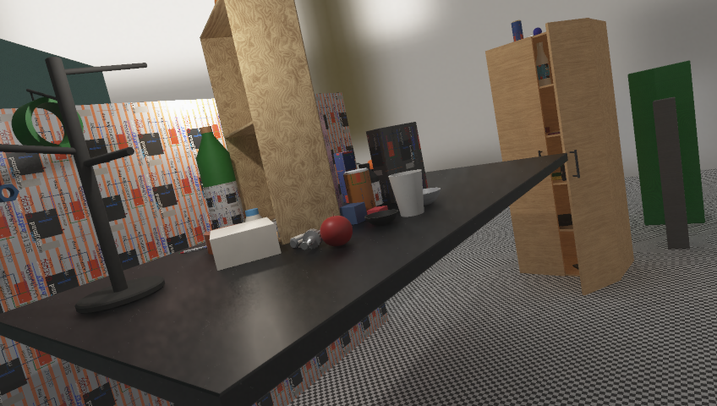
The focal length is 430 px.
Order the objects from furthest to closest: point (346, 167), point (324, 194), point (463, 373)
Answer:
point (463, 373) > point (346, 167) > point (324, 194)

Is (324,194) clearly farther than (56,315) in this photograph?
Yes

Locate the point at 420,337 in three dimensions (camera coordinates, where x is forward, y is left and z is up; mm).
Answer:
(1995, -290, -629)

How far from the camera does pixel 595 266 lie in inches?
82.19

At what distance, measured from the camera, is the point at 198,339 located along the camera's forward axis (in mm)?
509

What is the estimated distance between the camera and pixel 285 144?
959 mm

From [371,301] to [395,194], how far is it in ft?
1.522

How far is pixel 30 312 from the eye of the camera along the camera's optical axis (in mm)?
817

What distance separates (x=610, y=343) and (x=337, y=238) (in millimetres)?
1383

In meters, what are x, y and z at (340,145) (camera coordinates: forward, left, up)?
(2.057, 0.087, 0.278)

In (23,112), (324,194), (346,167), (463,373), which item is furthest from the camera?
(463,373)

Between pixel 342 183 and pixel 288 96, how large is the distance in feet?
1.669

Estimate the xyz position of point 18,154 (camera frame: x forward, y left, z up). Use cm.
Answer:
(105.8, 84.1, 12.0)

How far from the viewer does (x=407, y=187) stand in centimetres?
96.6

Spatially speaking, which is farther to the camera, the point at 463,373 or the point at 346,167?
the point at 463,373

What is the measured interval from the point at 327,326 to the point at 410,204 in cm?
53.0

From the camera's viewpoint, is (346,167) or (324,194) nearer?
(324,194)

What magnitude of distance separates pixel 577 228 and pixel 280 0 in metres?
1.720

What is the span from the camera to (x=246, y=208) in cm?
124.2

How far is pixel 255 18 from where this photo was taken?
0.921m

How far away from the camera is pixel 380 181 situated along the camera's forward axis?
1239 millimetres

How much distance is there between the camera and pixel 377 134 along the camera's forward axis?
1.205 m

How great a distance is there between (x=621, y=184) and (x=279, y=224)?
2.034 m
